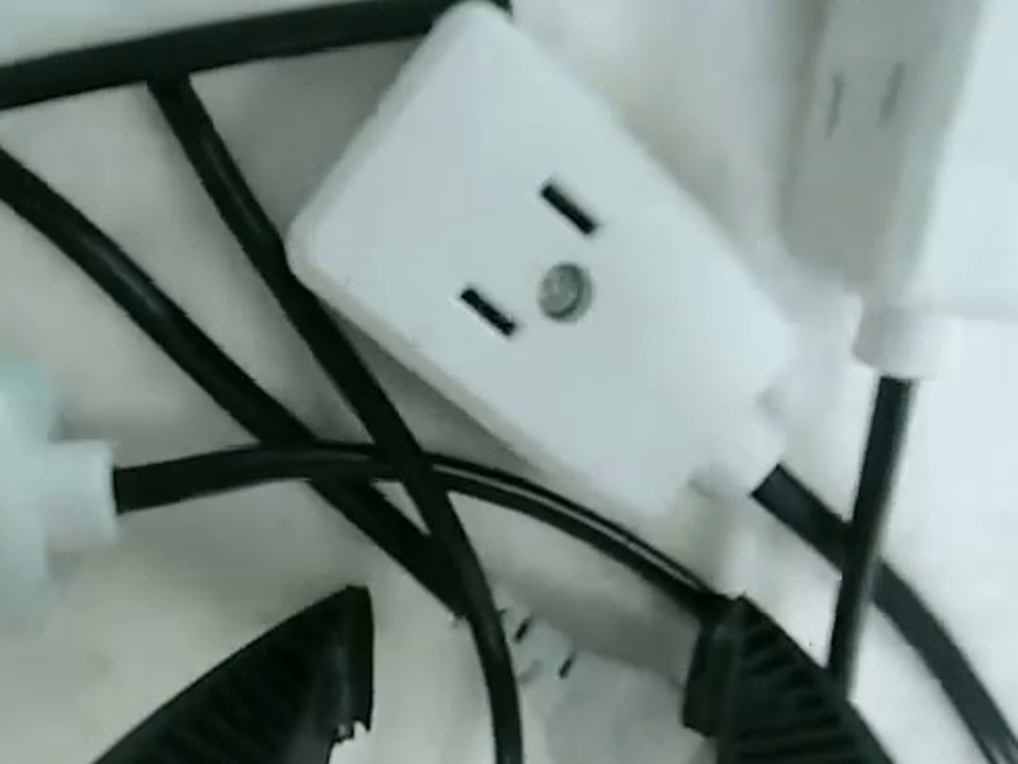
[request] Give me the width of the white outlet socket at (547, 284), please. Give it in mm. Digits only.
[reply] 29
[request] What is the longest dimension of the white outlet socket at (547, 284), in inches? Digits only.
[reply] 2.1
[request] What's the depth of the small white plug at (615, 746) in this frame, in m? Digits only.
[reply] 0.124
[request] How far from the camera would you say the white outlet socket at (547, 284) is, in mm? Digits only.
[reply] 92
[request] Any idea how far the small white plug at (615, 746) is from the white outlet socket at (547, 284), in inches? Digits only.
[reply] 2.5
